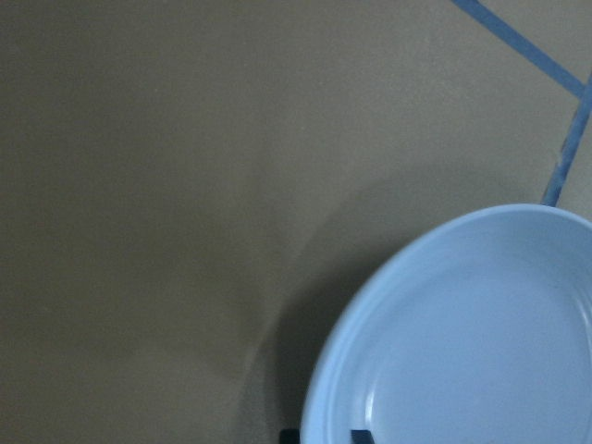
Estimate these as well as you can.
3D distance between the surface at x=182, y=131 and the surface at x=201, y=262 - 55 mm
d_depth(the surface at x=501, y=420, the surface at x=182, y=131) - 42 mm
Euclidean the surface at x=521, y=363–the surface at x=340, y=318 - 106 mm
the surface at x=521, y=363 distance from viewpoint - 226 mm
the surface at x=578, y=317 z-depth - 236 mm
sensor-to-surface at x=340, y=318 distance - 199 mm
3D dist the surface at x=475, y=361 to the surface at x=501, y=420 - 37 mm
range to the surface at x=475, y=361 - 217 mm
